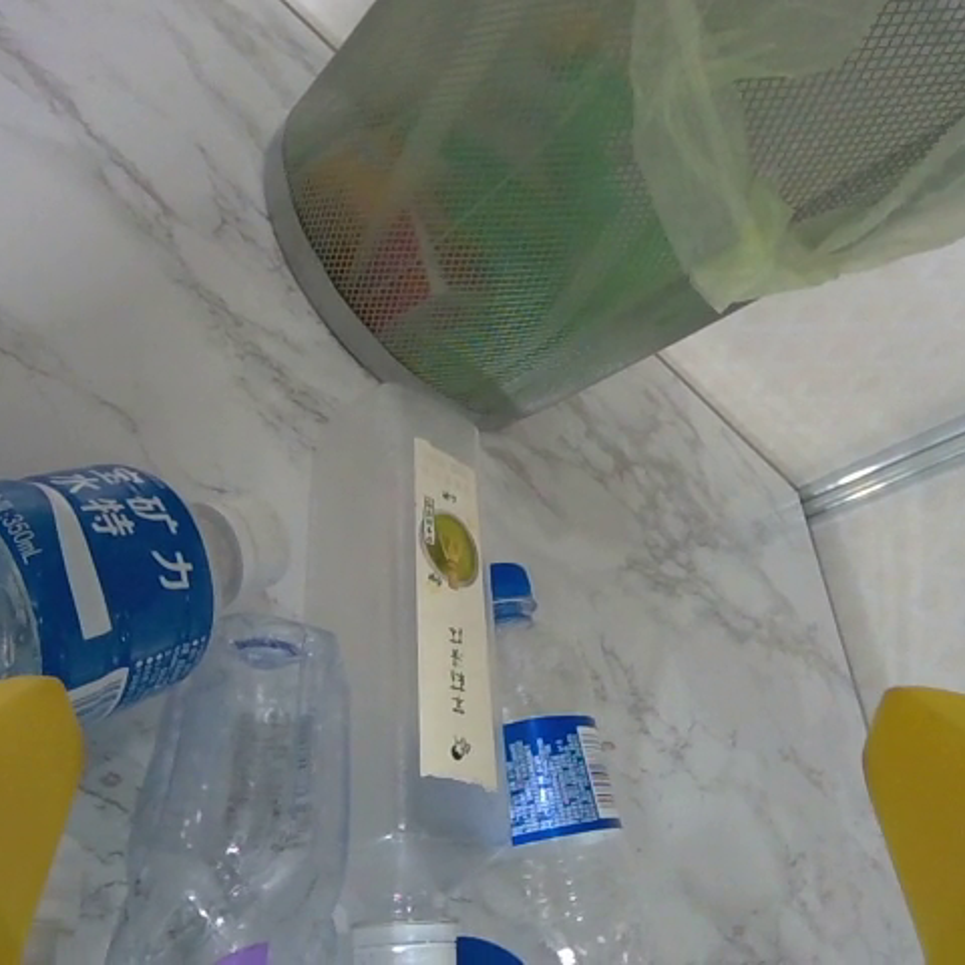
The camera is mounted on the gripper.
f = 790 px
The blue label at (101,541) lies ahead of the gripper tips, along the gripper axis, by 80 mm.
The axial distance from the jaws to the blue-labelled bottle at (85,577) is 71 mm.
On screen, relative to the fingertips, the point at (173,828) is lower.
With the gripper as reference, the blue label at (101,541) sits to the left.
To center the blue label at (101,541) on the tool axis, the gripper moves 86 mm to the left and 28 mm down.
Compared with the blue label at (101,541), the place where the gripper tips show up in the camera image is lower.
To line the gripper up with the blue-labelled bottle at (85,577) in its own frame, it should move 86 mm to the left and 32 mm down.
